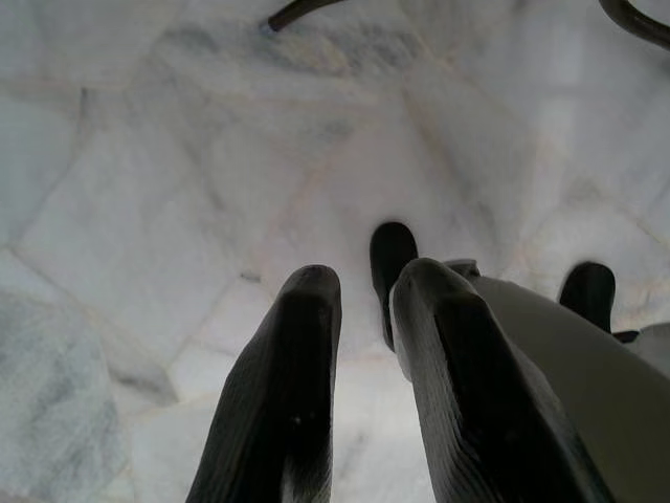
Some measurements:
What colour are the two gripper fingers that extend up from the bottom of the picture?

The gripper fingers are black.

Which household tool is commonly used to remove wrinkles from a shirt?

A clothes iron

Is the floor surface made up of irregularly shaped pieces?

Yes, the floor is made up of irregularly shaped pieces.

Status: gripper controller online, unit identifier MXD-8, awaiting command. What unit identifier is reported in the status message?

The reported unit identifier is MXD-8.

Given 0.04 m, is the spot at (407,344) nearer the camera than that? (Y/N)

N

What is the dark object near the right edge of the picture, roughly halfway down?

It is a shoe.

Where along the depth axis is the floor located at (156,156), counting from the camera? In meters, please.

roughly 0.649 m

